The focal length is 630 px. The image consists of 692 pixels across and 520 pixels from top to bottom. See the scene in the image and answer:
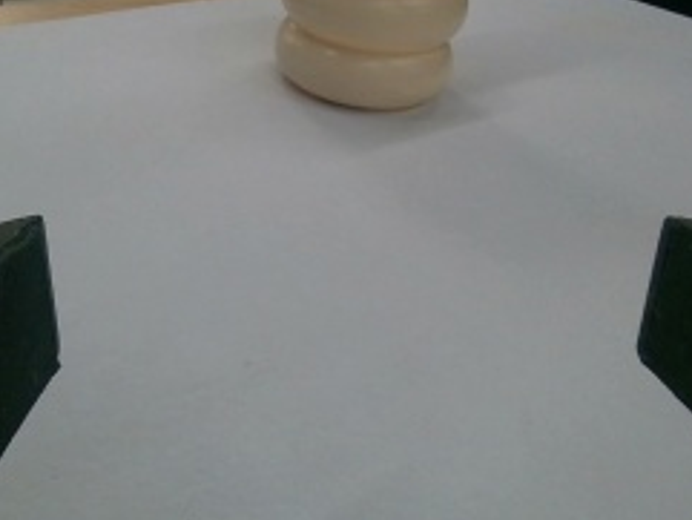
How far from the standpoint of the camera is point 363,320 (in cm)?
21.8

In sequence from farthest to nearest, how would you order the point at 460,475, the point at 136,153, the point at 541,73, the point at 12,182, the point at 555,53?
the point at 555,53
the point at 541,73
the point at 136,153
the point at 12,182
the point at 460,475

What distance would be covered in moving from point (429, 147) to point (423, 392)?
0.525ft

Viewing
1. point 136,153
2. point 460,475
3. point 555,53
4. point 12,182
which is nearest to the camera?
point 460,475

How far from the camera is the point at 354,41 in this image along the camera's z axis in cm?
31.8

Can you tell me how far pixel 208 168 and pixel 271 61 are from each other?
0.444 feet

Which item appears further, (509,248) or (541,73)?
(541,73)

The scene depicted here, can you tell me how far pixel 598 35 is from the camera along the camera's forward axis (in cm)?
51.1

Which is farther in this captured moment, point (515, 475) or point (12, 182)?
point (12, 182)

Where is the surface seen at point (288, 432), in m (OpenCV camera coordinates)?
(-0.017, 0.048, 0.177)

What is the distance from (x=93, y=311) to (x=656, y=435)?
17.9 centimetres

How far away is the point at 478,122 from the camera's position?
356mm

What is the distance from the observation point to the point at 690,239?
94 millimetres

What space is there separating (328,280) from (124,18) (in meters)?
0.290

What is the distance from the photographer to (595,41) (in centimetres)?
49.9

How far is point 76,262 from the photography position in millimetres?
215

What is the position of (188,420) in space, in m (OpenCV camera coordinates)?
(-0.045, 0.045, 0.174)

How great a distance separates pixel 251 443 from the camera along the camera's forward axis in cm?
17.2

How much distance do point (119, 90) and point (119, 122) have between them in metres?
0.038

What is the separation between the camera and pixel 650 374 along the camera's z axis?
0.220 m

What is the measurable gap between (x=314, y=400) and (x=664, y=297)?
111 mm

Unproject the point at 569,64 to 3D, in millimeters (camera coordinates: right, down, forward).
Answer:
(158, -140, 455)

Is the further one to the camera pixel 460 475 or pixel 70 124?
pixel 70 124
